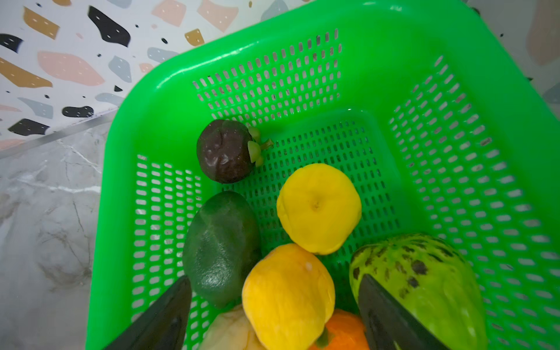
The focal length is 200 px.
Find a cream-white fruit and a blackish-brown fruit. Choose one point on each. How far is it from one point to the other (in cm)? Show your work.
Cream-white fruit: at (230, 330), depth ≈ 13.8 cm
Blackish-brown fruit: at (225, 152), depth ≈ 17.7 cm
Gap across the image ≈ 12.2 cm
Depth gap = 17.7 - 13.8 = 3.9 cm
Distance = sqrt(gap across the image^2 + depth gap^2) = sqrt(12.2^2 + 3.9^2) = 12.8 cm
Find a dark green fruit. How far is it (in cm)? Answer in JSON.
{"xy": [222, 248], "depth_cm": 14.6}
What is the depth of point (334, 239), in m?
0.134
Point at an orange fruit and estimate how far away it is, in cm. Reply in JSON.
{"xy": [342, 330], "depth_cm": 13.4}
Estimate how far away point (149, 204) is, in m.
0.157
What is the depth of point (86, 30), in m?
0.227
